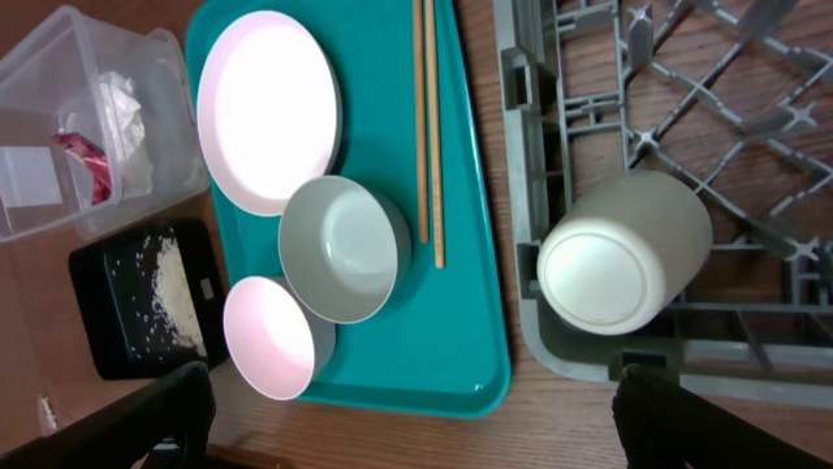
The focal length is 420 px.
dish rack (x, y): (x=531, y=170)
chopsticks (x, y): (x=434, y=143)
